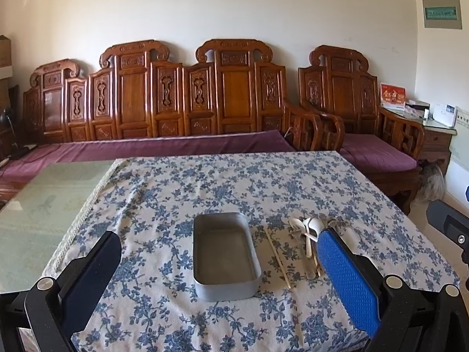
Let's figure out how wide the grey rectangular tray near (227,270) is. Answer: 13.5 centimeters
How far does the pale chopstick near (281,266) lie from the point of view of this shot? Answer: 46.6 centimeters
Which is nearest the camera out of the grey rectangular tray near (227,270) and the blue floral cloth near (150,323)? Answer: The blue floral cloth
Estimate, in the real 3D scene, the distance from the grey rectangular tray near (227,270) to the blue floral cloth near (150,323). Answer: 19.1 centimeters
